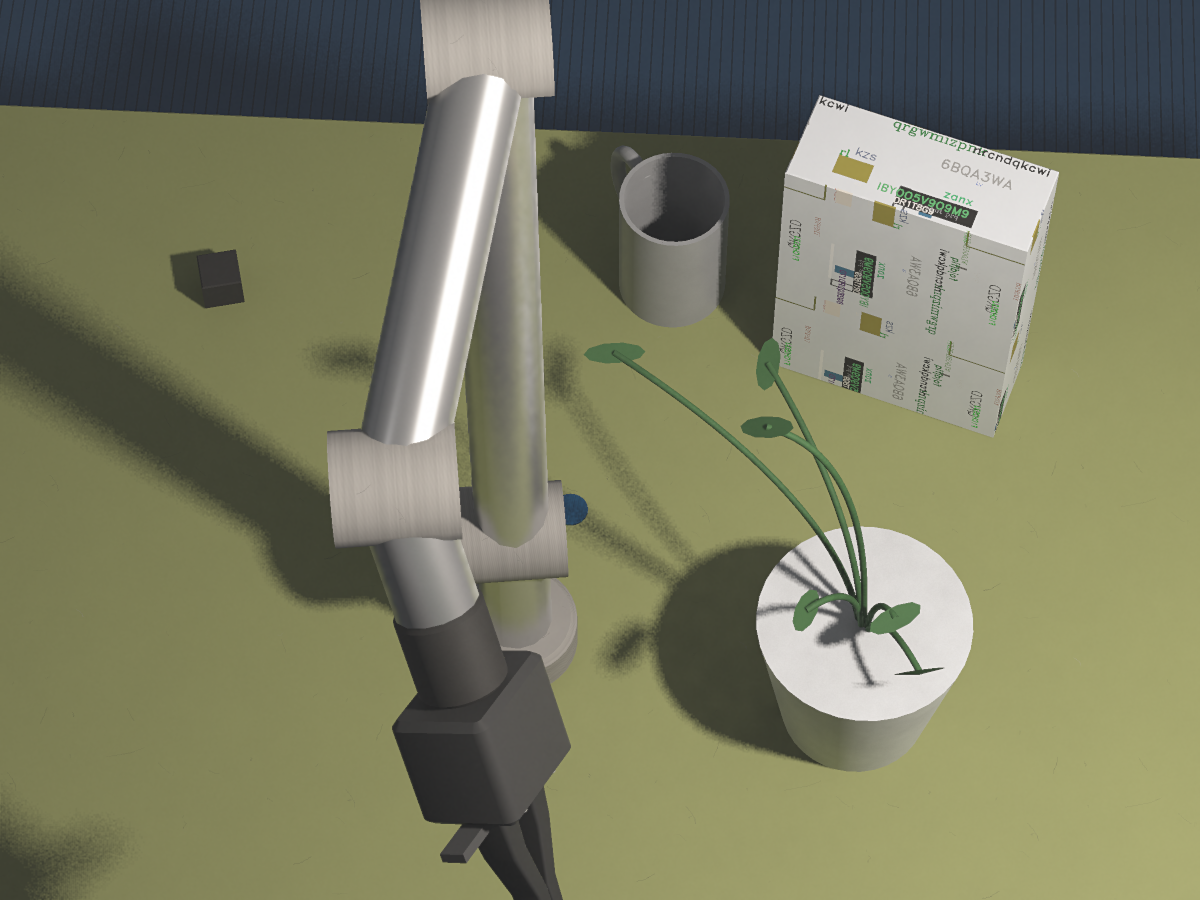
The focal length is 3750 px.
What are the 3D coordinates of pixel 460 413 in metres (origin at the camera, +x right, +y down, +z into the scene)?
(-0.091, -0.024, 2.431)

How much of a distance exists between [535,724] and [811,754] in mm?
441

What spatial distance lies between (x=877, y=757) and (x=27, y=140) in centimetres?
72.9

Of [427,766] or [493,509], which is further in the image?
[493,509]

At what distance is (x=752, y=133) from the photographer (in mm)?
3623

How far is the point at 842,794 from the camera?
230.0cm

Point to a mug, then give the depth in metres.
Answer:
(670,236), 2.491 metres

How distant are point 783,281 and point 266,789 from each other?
452 mm

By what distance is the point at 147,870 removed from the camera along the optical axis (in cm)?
227.7

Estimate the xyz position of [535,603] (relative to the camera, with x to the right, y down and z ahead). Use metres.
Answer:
(-0.039, 0.093, 2.266)

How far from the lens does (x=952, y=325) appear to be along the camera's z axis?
7.624 ft

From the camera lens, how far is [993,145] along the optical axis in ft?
11.861

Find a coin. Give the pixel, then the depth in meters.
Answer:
[574, 509], 2.394 meters

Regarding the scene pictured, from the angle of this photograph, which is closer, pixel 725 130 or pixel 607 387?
pixel 607 387

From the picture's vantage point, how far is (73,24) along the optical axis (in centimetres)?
368.6

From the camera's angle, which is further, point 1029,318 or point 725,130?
point 725,130

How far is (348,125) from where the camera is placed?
254.0 centimetres

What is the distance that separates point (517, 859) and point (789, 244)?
548mm

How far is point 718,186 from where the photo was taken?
240.6cm
